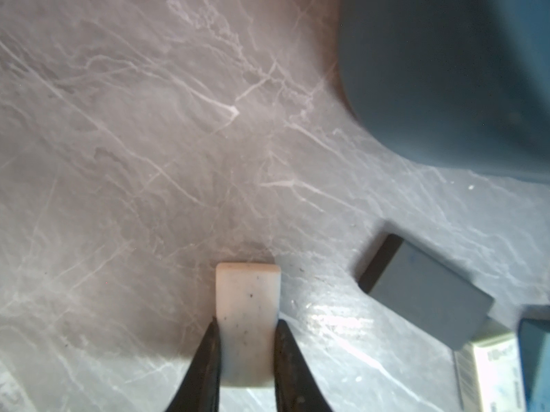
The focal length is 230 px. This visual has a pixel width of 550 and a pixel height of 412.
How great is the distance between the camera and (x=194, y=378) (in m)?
0.064

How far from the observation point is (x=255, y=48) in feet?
0.281

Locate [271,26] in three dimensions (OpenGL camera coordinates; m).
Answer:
(-0.002, 0.063, -0.085)

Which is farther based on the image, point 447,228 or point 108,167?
point 447,228

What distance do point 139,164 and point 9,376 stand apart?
0.107 metres

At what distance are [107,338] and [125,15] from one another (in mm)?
122

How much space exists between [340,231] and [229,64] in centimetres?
7.6

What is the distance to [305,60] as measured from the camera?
89mm

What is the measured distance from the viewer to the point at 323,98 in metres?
0.091

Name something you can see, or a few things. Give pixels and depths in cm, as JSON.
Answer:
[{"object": "grey marble-patterned worktop", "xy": [69, 179], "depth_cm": 8.3}, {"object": "grey rectangular eraser", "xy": [427, 292], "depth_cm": 9.6}]

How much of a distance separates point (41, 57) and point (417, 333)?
185 millimetres

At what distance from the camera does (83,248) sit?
8.7 centimetres

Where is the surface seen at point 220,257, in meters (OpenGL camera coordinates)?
(-0.023, -0.020, -0.094)

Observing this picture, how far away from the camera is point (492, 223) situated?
0.107 metres

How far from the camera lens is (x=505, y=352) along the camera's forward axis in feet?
0.331

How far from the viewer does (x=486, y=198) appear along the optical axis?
4.13 inches
